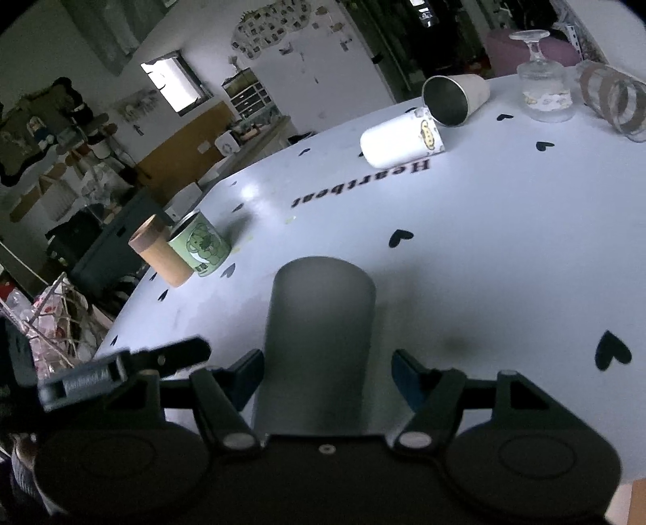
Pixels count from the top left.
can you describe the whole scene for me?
a black two-fingered gripper is at the bottom of the view, with a plain grey cylinder standing between its fingers on a white table decorated with dark hearts. further back there are cups, including a white one on its side, plus a green one and a brown cylinder near the left edge. behind the table is a cluttered room with a small bright window.
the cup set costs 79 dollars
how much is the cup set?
it costs 79 dollars.
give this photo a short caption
gripper at a heart-decorated table with cups
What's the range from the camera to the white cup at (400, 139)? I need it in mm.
318
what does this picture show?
a black gripper reaching toward a grey cylinder on a white table with dark hearts on it and several cups around.
